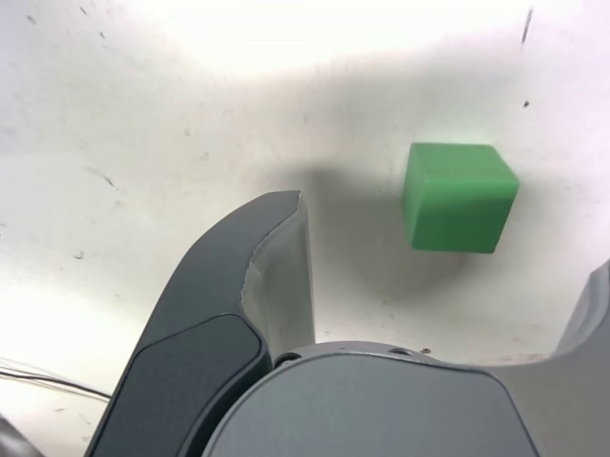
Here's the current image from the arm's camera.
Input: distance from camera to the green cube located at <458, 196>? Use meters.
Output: 0.162 m
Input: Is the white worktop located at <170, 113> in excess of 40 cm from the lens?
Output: nope
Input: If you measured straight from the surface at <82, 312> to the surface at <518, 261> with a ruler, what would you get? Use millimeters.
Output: 323 mm
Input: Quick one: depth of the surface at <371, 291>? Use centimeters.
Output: 25.4 cm
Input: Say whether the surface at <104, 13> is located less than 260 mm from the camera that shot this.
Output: yep
